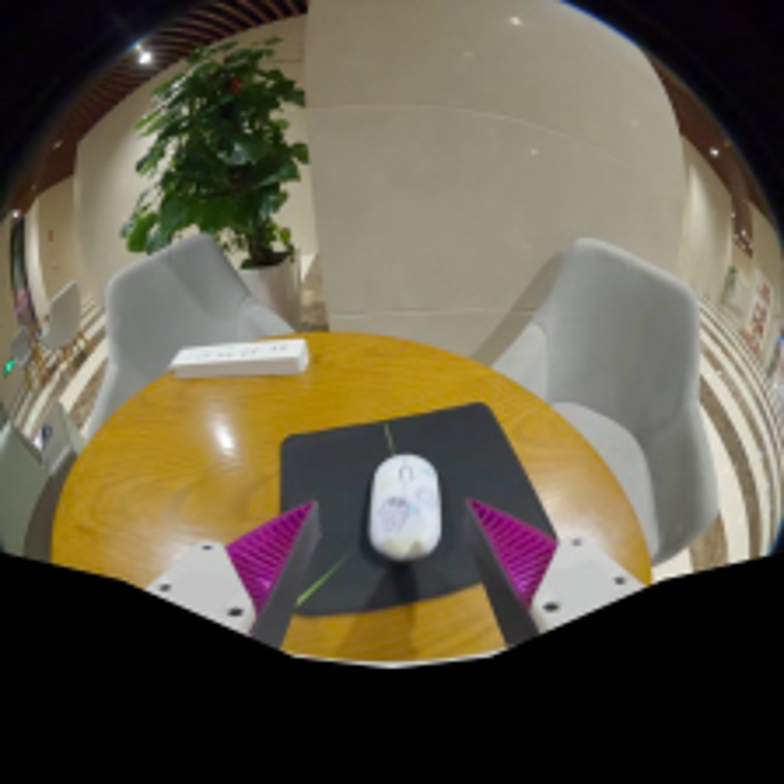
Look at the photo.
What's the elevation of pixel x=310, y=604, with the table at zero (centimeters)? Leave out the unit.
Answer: 0.0
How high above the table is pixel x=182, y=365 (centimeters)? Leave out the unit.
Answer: 2.2
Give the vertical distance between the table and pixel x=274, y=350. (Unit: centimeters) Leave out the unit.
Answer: 2.8
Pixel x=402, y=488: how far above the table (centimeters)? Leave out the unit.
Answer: 2.8
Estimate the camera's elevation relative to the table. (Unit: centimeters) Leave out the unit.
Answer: 26.4
